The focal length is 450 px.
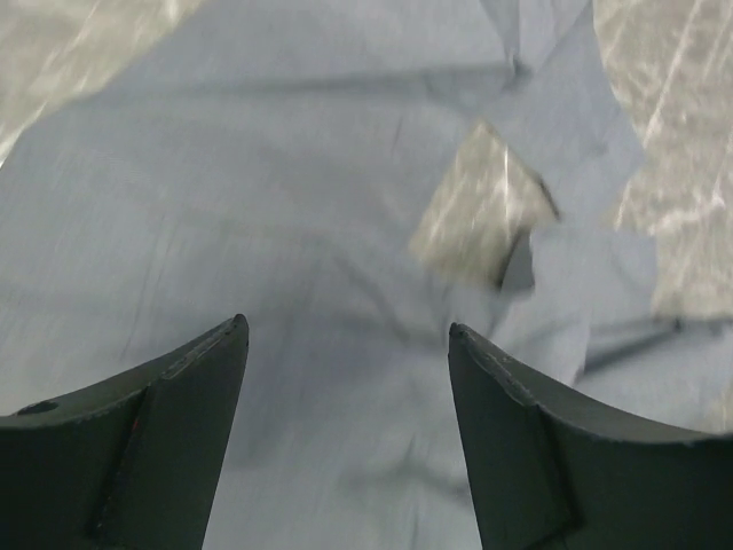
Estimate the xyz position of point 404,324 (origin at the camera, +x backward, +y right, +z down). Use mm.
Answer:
(-311, 28, 32)

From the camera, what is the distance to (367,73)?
0.940ft

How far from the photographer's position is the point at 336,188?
28.4 cm

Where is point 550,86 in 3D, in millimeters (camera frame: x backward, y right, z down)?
(-349, 146, -150)

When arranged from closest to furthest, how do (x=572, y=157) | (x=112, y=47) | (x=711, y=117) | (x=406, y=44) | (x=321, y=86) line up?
(x=112, y=47)
(x=321, y=86)
(x=406, y=44)
(x=572, y=157)
(x=711, y=117)

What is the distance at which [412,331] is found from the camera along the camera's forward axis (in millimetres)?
314

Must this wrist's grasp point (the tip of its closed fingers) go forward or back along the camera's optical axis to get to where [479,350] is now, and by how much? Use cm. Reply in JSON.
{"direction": "back", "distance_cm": 3.3}

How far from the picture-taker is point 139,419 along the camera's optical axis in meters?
0.08

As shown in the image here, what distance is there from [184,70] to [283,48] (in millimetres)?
59

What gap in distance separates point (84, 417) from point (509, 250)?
31.8 cm

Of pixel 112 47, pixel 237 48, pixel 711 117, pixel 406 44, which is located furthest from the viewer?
pixel 711 117

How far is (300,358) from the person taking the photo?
0.28 m

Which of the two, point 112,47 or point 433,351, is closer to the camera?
point 112,47

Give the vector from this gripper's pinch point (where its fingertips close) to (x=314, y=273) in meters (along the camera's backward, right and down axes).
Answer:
(-0.133, -0.026, -0.021)

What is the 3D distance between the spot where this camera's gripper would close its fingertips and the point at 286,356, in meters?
0.14

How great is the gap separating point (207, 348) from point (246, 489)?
198 mm

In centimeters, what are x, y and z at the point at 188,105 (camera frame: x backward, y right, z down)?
(-24.6, -9.7, -9.5)

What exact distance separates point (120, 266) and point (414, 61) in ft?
0.73

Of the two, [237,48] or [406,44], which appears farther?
[406,44]

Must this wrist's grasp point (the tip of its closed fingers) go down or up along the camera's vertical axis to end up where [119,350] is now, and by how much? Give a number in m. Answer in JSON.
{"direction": "down", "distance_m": 0.021}

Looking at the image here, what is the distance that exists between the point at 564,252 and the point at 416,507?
0.757ft

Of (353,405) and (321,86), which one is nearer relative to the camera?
(321,86)

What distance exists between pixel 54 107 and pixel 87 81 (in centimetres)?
2.1

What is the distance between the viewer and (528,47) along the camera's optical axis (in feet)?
1.11

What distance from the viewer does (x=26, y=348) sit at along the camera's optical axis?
0.22m

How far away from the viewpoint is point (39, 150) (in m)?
0.22

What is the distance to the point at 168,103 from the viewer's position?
24.2 cm
